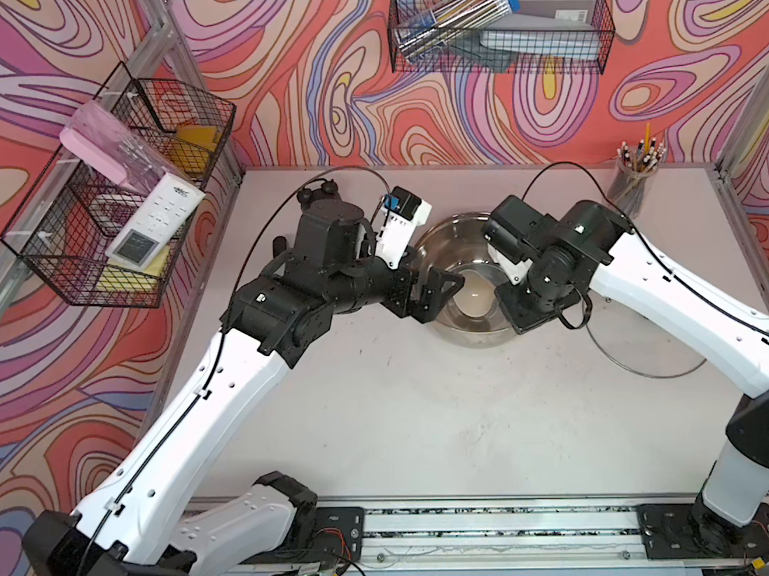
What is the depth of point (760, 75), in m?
1.08
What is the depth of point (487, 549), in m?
0.74
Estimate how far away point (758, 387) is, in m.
0.45
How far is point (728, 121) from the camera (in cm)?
118.4
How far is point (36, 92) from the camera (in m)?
0.68
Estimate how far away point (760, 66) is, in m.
1.07
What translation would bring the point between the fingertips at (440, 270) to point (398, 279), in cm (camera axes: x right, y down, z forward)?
-4.7, 0.1, -9.3
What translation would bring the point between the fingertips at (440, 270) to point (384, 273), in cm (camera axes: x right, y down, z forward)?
-6.2, -0.7, -9.6
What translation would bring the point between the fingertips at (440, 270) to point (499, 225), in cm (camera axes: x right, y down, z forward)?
7.3, -6.4, -10.3
